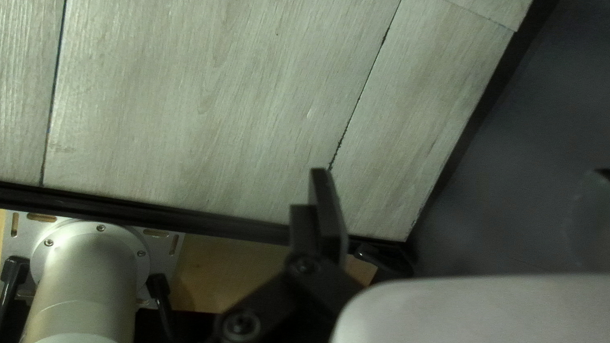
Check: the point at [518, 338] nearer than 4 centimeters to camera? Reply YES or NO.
NO.
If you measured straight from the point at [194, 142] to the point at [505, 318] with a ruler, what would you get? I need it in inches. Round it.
~16 inches.
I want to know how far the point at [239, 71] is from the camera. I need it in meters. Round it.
~0.42 meters.
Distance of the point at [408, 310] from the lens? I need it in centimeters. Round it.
~8 centimeters.
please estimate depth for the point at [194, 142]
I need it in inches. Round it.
~17 inches.
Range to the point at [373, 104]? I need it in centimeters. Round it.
~48 centimeters.
